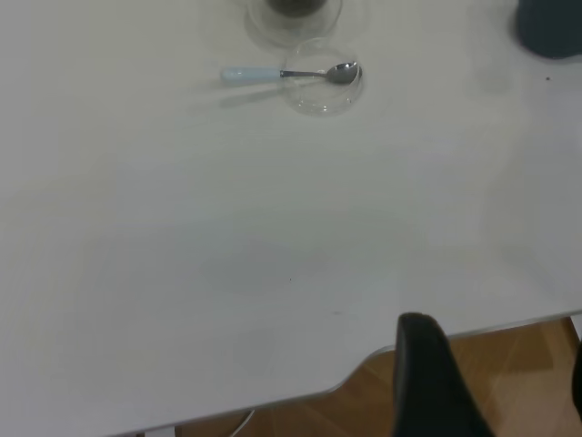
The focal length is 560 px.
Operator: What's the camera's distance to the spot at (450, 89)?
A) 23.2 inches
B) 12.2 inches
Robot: A)
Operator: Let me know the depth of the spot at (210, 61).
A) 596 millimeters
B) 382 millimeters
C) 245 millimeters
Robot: A)
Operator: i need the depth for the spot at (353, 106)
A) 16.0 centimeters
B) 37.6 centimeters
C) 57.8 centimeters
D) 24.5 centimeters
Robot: C)
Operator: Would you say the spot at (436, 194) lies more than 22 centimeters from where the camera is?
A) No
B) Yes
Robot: B)
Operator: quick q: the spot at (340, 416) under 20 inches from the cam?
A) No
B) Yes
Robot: A)
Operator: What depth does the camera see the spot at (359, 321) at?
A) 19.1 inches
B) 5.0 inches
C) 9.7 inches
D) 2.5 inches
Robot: A)
